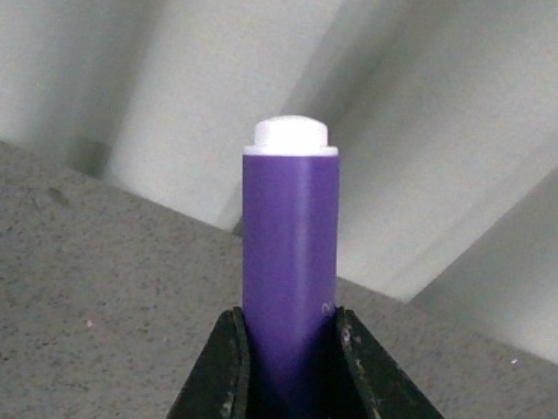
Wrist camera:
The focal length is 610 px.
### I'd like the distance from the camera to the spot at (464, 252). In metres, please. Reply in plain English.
The z-distance from the camera to the spot at (464, 252) is 0.410 m.

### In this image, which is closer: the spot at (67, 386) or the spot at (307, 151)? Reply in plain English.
Between the spot at (307, 151) and the spot at (67, 386), the nearer to the camera turns out to be the spot at (307, 151).

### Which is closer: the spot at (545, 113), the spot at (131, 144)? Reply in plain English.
Of the spot at (545, 113) and the spot at (131, 144), the one in front from the camera's view is the spot at (545, 113).

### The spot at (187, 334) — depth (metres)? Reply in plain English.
The estimated depth of the spot at (187, 334) from the camera is 0.333 m.

